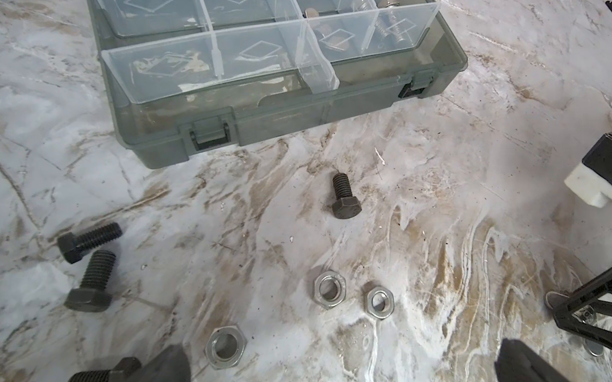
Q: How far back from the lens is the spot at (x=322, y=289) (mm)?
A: Somewhere near 242 mm.
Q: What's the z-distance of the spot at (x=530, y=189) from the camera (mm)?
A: Estimated at 298 mm.
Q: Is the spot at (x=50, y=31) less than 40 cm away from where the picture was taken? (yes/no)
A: Yes
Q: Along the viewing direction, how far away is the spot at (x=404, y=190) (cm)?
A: Approximately 28.0 cm.
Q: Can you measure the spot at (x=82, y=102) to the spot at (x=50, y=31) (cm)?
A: approx 7.3 cm
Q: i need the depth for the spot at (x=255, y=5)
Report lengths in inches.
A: Its depth is about 12.0 in.
